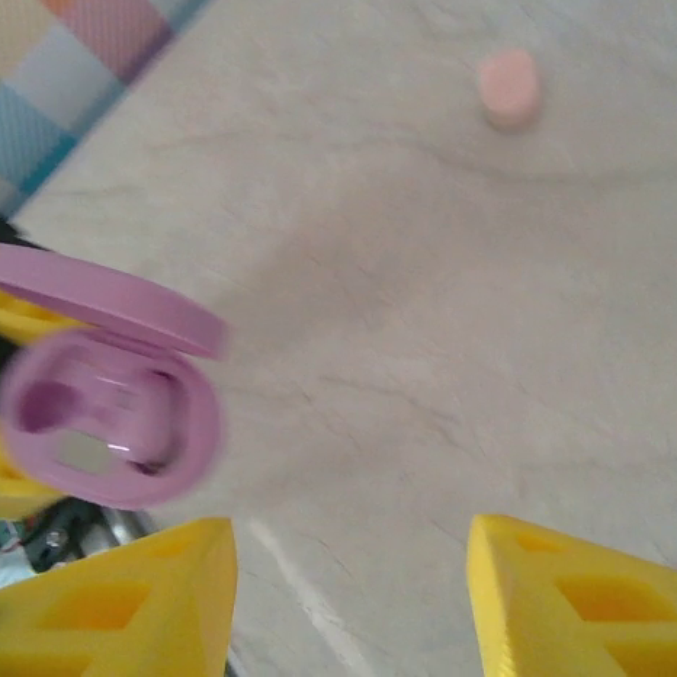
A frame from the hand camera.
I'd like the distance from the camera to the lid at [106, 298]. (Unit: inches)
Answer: Looks like 4.4 inches.
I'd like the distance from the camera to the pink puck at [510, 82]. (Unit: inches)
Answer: Looks like 16.1 inches.
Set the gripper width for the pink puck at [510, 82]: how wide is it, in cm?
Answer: Something like 4.2 centimetres.
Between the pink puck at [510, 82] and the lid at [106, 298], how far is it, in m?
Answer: 0.384 metres
